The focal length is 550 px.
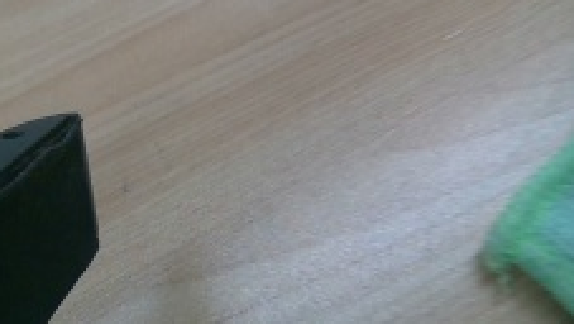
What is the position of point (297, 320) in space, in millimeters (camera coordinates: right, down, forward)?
(2, 33, 117)

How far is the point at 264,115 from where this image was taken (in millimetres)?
138

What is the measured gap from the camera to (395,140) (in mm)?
131

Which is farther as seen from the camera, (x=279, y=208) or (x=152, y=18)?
(x=152, y=18)

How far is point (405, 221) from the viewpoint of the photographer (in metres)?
0.12

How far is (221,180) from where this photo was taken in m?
0.13

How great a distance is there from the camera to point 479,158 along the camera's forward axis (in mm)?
127

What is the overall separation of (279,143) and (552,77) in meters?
0.07

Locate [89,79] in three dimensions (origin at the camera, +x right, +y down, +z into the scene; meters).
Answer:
(-0.052, -0.022, 0.149)

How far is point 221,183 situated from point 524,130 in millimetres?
74

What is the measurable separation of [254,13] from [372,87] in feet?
0.13

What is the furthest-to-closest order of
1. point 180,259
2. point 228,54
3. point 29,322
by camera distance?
1. point 228,54
2. point 180,259
3. point 29,322

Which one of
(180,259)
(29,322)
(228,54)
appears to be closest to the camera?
(29,322)

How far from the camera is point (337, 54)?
144 millimetres

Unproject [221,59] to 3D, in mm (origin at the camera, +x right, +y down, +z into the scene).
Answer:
(-17, -27, 147)

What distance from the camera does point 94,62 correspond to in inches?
5.94

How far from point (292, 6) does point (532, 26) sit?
2.57 inches

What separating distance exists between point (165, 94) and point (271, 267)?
0.05 meters

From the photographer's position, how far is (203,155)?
0.14 m

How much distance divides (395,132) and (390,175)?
1.1 cm

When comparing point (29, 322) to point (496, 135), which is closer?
point (29, 322)

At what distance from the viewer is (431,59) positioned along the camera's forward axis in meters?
0.14
